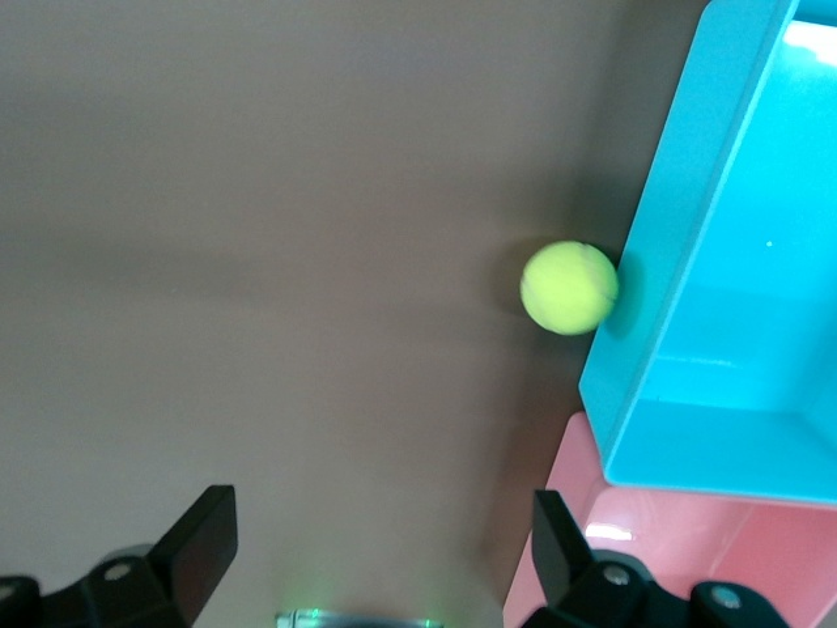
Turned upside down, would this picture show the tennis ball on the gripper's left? yes
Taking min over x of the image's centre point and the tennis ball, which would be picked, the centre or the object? the centre
